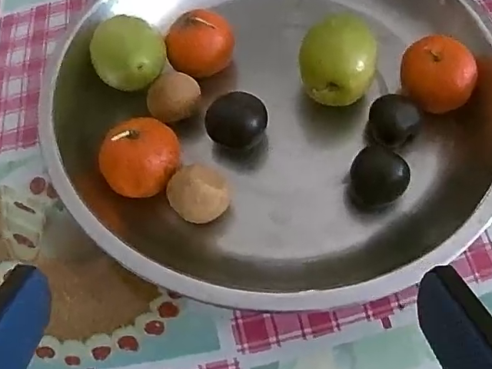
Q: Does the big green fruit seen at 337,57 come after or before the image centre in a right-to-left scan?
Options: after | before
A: before
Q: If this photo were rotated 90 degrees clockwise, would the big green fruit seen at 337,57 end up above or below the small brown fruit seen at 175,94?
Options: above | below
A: below
